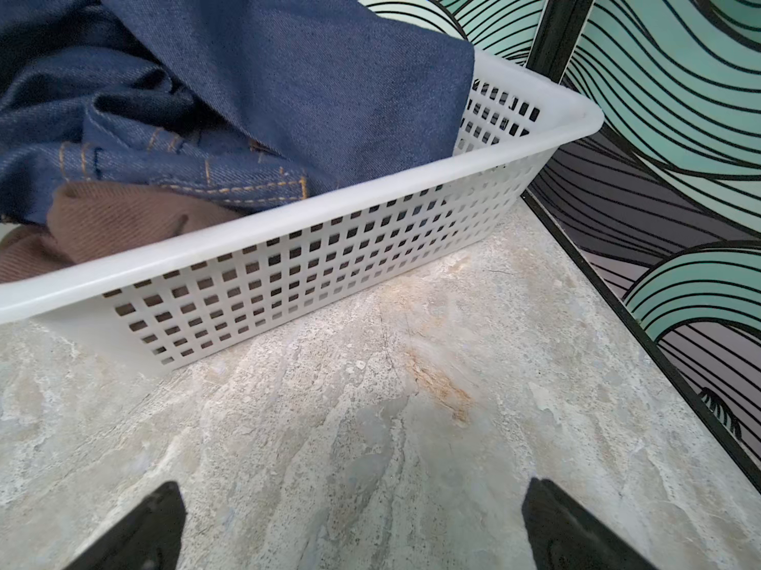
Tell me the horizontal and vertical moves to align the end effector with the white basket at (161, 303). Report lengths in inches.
3.2 in to the left, 0.8 in up
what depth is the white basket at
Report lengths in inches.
5.9 in
